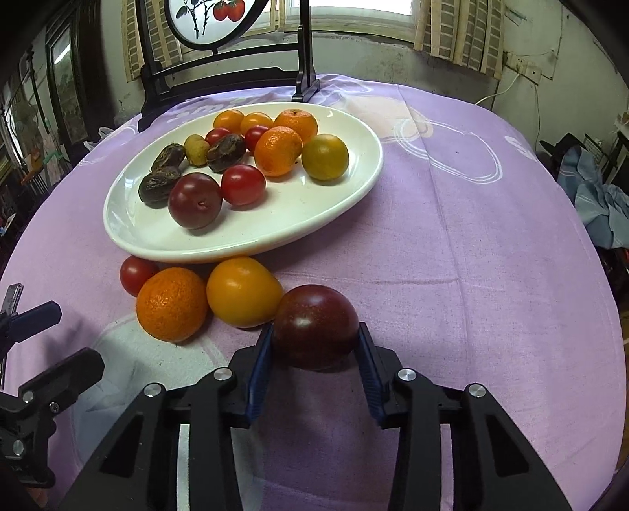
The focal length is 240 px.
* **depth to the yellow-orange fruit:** 11 centimeters.
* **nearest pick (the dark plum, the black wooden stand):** The dark plum.
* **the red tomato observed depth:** 12 centimeters.
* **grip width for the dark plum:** 4 centimeters.
